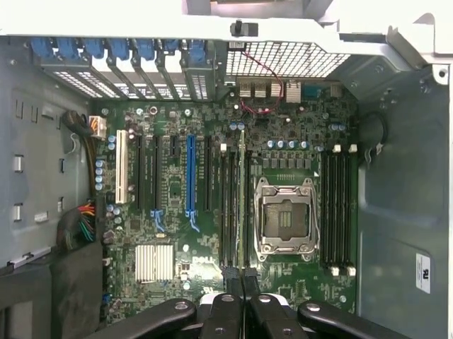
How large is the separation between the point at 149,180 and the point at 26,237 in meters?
0.140

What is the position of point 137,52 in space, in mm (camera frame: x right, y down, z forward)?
(-72, -99, 225)

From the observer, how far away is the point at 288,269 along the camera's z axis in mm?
343

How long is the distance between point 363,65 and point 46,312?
1.099ft

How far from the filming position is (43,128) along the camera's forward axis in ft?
0.810

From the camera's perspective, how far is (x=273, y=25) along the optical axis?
0.193 meters

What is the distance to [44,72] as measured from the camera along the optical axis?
243 mm

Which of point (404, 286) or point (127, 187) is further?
point (127, 187)

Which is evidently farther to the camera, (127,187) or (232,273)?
(127,187)

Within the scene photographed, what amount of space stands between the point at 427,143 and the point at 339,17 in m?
0.230

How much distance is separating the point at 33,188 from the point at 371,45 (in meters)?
0.297

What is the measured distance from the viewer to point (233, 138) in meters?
0.342

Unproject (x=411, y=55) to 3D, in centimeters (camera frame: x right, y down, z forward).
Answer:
(13.8, -8.8, 20.5)

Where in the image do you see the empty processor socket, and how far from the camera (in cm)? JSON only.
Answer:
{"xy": [284, 214], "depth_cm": 34.1}

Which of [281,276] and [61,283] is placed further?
[281,276]

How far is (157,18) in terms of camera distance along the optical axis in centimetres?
18.9

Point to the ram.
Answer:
(243, 205)

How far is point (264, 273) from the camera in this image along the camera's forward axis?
13.44 inches

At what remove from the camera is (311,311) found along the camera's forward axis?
0.089 meters
